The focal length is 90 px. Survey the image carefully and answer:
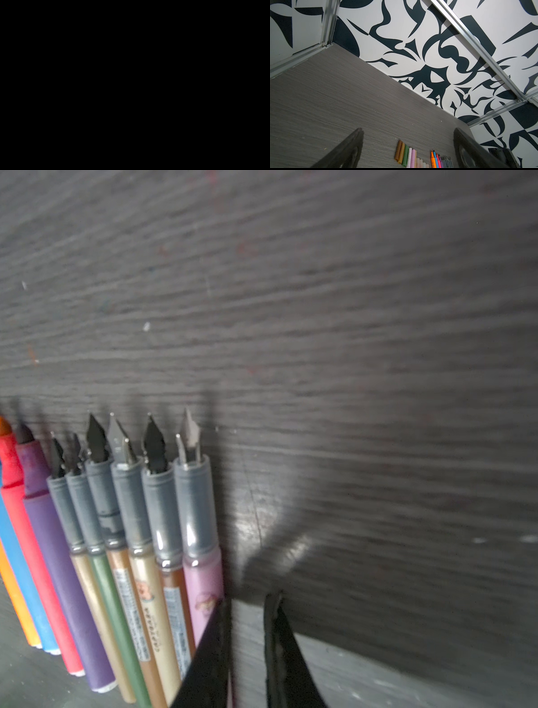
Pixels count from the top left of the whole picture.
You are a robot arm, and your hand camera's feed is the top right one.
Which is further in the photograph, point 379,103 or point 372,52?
point 372,52

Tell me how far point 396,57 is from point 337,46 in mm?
292

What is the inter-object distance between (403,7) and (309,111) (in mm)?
474

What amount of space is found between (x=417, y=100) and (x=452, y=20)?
1.400 ft

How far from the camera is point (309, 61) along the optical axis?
330 millimetres

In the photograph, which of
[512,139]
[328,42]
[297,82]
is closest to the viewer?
[297,82]

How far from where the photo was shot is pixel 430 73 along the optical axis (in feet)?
1.94

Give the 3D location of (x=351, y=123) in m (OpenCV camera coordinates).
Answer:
(-0.176, 0.128, 0.295)

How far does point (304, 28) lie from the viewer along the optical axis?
346mm

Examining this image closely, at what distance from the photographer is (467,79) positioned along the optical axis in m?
0.61

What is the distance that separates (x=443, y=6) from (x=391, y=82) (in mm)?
410

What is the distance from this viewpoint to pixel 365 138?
293 millimetres

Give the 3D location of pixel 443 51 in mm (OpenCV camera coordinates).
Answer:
(196, -147, 513)

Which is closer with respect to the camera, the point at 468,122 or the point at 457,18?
the point at 457,18

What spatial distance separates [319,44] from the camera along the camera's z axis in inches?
17.67

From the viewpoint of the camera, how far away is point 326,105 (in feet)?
0.94

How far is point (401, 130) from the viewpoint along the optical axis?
39.1 cm
